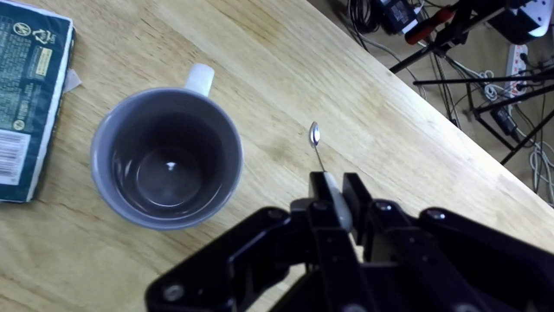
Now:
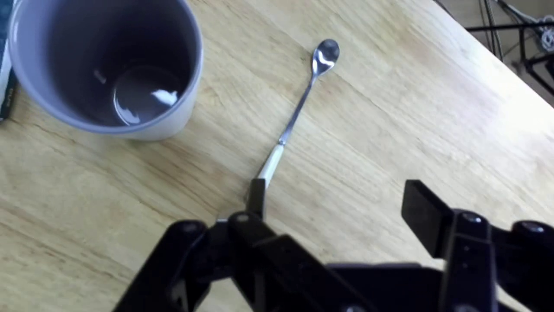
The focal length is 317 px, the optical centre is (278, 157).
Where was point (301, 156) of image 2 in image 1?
hidden
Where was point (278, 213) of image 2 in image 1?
hidden
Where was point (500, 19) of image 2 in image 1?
[449, 73]
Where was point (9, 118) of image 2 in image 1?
[37, 199]
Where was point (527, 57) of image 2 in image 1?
[474, 106]
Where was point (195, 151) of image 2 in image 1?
[208, 220]
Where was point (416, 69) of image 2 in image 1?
[394, 138]
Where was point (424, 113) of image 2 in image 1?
[403, 176]
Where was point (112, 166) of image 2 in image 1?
[131, 239]
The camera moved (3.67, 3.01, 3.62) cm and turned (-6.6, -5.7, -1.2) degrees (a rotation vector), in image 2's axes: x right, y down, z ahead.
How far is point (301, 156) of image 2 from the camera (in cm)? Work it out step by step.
Match in image 1: hidden, so can't triangulate
Estimated depth ≈ 30.9 cm
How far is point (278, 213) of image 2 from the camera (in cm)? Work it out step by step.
Match in image 1: hidden, so can't triangulate
Estimated depth ≈ 30.2 cm
